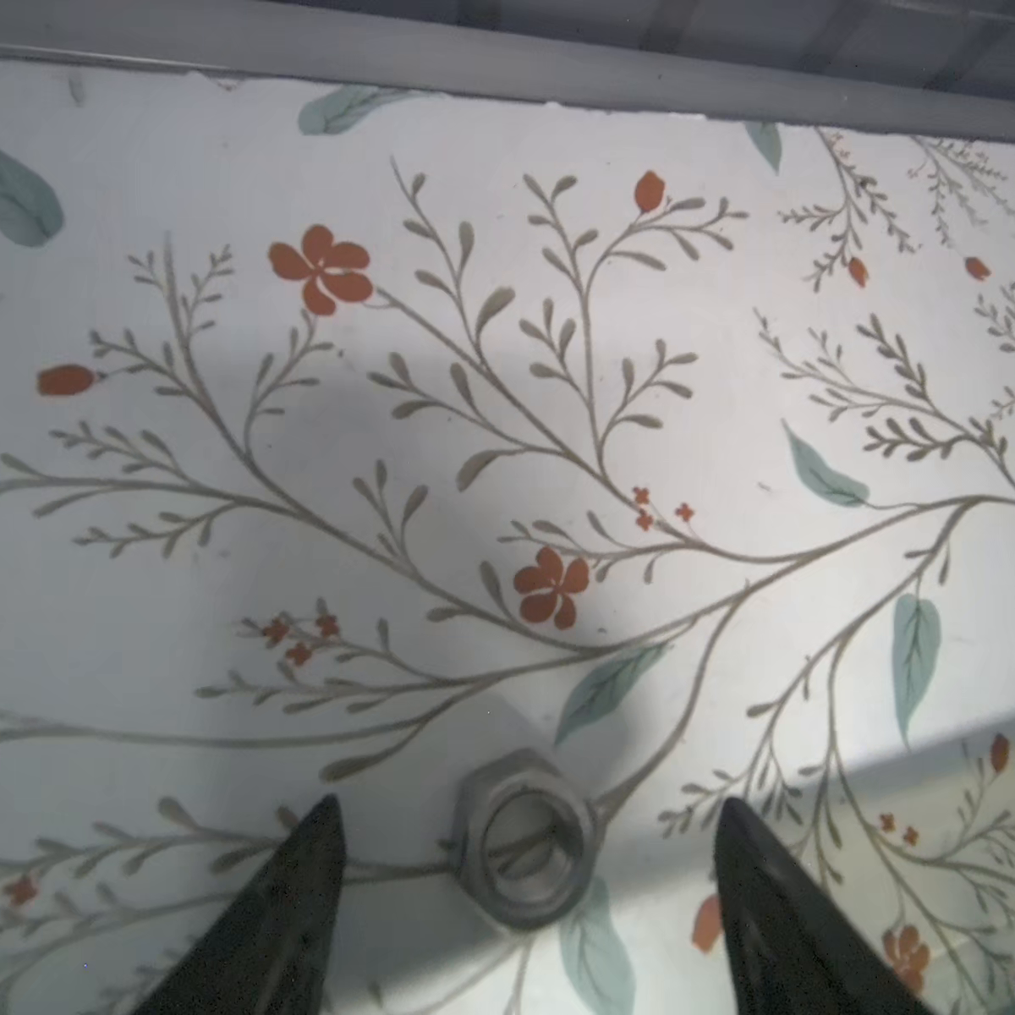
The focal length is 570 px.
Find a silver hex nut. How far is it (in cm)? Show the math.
Location: (529, 848)
Edges: (475, 769), (567, 912)
Size in pixels = √((567 − 475)² + (912 − 769)²) = 170 px
Physical size ≈ 3.0 cm
Distance = focal length × physical size / size in pixels = 570 × 3.0 / 170 = 10.1 cm
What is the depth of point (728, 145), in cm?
14.9
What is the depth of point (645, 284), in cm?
13.5
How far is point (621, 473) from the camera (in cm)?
12.5
